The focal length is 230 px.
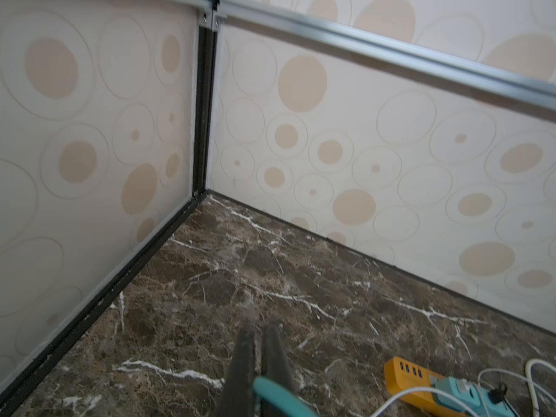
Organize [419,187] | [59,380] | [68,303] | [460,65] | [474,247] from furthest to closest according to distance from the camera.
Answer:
[474,247] > [419,187] > [460,65] > [68,303] > [59,380]

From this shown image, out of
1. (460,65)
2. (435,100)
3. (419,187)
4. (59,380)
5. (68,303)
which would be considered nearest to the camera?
(59,380)

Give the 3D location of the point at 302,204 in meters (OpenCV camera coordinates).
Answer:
(0.066, -0.010, 0.668)

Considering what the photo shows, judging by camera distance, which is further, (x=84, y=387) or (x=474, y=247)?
(x=474, y=247)

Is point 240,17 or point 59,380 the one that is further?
point 240,17

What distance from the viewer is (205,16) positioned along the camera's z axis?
0.452 meters

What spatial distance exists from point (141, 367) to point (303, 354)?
10.34 inches

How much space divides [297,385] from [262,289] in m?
0.165

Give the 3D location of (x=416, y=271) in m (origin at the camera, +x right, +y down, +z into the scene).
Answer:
(0.383, 0.166, 0.693)

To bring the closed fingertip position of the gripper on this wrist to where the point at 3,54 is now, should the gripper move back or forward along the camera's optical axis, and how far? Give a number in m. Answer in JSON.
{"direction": "forward", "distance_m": 0.100}

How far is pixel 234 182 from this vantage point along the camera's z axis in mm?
680

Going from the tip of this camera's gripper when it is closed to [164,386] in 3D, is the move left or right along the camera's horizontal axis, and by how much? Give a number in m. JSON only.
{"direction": "left", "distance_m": 0.154}

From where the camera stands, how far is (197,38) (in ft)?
1.563

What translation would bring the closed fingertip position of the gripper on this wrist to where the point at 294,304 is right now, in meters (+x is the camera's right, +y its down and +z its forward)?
(0.041, 0.133, 0.390)

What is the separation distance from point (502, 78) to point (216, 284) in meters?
0.599

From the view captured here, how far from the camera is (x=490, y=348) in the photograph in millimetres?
550

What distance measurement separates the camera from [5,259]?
0.819 feet

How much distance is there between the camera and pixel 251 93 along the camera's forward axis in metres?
0.544

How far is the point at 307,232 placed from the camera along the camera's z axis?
66.1cm

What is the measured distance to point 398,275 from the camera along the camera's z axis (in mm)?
638

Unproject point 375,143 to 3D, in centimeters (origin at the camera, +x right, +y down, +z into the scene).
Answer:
(21.3, -13.6, 54.5)

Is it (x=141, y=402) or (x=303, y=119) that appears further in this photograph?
(x=303, y=119)

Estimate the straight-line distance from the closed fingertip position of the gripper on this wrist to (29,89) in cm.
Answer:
33.0

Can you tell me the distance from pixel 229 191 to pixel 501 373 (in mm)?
717

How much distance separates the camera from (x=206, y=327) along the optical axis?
0.397 meters

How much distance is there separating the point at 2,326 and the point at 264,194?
54.9cm

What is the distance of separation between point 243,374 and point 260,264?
471 millimetres
